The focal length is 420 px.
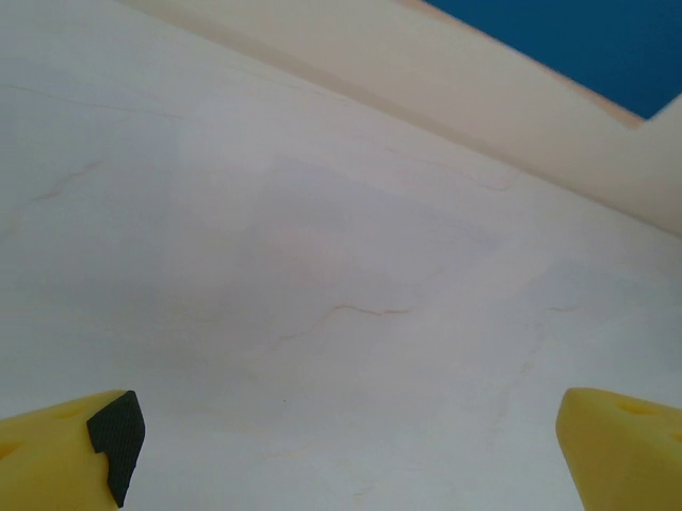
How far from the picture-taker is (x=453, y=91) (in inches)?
19.84

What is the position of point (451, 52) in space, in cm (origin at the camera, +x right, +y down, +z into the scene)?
(12.3, -22.7, 46.7)

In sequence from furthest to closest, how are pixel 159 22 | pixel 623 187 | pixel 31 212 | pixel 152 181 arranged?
pixel 623 187 → pixel 159 22 → pixel 152 181 → pixel 31 212

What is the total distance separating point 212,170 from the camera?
0.35 m

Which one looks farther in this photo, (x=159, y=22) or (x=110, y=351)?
(x=159, y=22)

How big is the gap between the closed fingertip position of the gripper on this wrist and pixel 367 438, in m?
0.20

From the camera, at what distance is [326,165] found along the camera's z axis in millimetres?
415

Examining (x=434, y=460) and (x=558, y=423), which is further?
(x=434, y=460)

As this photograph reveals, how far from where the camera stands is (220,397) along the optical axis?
25.2 cm

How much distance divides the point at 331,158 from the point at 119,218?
21.1 centimetres

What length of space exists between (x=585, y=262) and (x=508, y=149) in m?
0.18

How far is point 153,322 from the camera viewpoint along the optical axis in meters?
0.26

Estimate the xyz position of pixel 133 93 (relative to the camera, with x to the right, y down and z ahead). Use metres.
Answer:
(-0.182, -0.142, 0.364)

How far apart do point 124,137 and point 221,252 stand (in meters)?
0.13

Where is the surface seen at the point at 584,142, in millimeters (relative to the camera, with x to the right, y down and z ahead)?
(323, -150, 553)

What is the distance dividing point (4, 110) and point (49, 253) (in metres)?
0.13

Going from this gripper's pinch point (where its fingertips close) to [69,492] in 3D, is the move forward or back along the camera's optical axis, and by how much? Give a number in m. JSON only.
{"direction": "back", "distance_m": 0.021}

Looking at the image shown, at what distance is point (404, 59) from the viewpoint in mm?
475

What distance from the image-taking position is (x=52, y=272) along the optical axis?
0.831 ft

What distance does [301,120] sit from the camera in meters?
0.44

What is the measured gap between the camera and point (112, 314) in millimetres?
254

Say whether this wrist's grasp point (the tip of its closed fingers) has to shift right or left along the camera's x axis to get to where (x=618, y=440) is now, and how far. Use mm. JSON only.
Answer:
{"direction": "right", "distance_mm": 48}

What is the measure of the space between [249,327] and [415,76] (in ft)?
1.19

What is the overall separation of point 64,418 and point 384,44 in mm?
477

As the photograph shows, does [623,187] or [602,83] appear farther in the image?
[623,187]

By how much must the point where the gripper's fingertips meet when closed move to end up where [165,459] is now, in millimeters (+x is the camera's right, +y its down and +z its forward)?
(-96, 75, 130)

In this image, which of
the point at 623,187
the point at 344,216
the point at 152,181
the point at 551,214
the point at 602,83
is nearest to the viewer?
the point at 152,181
